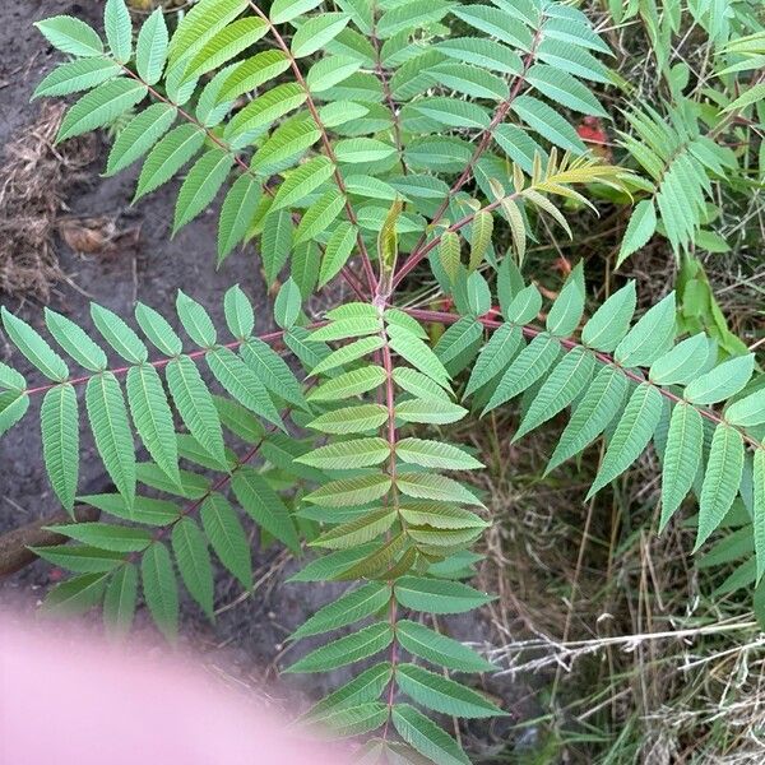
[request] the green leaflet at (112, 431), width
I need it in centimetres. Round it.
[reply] 2 cm
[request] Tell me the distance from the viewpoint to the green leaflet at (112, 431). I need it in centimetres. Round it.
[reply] 76 cm
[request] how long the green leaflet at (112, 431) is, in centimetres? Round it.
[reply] 8 cm
